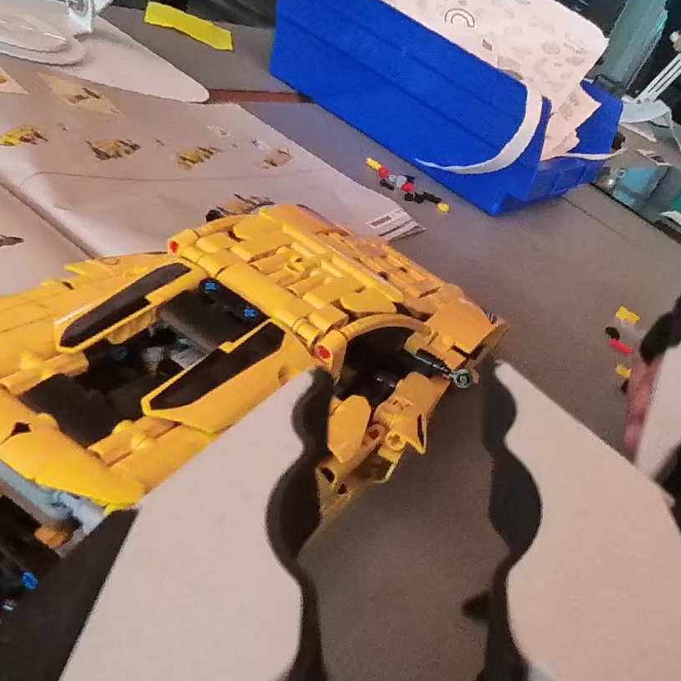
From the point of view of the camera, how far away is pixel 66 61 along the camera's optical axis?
50.6 centimetres

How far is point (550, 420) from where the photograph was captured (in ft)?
0.36

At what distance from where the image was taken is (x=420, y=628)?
21.7cm

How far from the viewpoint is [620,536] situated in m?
0.08

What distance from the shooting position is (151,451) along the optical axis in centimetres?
17.9

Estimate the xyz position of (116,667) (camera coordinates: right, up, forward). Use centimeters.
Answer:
(-2.3, -3.5, 7.0)

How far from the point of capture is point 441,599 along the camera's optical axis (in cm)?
23.1

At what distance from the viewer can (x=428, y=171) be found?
615 millimetres

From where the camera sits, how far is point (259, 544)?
86 mm

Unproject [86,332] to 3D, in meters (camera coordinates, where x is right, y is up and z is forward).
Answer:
(-0.070, 0.000, 0.201)

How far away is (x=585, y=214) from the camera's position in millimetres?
705

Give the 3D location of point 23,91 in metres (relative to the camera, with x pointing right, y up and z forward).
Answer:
(-0.161, 0.124, 0.395)
